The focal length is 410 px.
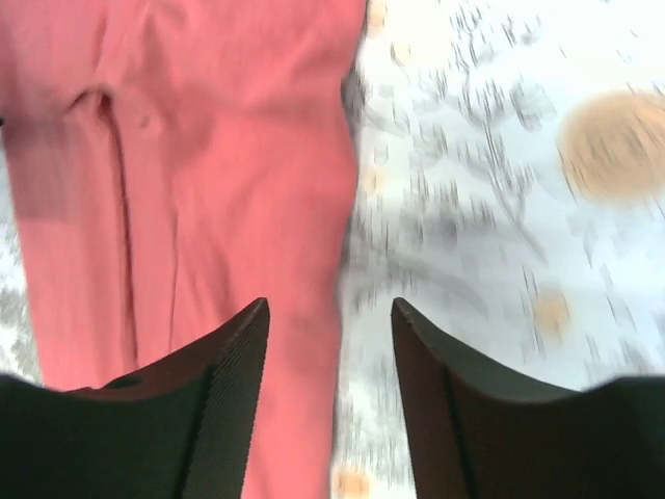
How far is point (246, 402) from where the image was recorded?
0.373 ft

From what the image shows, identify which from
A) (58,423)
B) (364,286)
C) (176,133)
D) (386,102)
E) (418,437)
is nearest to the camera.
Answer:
(58,423)

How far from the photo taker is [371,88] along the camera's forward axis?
173 millimetres

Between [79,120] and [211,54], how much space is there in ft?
0.36

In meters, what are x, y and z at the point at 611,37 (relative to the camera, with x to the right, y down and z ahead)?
(0.094, -0.073, 0.136)

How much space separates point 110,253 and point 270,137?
14.6cm

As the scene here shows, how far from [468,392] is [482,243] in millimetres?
112

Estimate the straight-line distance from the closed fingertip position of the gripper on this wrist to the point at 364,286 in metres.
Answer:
0.05

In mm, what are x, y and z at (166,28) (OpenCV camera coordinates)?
(-84, -114, 205)

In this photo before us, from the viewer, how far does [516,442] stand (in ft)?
0.17

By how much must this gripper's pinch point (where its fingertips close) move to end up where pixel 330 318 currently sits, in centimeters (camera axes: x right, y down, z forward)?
(0.0, 1.4, 5.8)

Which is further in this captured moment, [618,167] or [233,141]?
[233,141]

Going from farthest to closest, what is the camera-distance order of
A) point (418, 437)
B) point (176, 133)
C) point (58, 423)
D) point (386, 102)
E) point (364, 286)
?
point (176, 133) → point (364, 286) → point (386, 102) → point (418, 437) → point (58, 423)

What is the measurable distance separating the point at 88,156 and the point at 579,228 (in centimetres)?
27.1

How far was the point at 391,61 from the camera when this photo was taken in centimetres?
16.7

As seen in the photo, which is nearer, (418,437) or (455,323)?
(418,437)

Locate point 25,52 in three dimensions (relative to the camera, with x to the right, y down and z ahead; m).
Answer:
(-0.194, -0.127, 0.255)

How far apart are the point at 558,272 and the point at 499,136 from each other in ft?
0.19

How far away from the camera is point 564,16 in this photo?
5.50 inches

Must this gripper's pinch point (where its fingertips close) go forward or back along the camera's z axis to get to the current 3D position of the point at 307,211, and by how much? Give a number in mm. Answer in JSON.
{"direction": "forward", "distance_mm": 49}

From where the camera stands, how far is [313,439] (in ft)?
0.76

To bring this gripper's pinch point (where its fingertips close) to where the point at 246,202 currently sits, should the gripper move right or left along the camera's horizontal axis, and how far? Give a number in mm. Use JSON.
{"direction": "left", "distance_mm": 43}

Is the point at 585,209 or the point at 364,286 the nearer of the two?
the point at 585,209

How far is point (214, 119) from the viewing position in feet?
0.68

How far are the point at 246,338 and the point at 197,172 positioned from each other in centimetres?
13.5

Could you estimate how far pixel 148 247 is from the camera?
0.25 m

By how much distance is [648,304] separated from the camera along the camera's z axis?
149mm
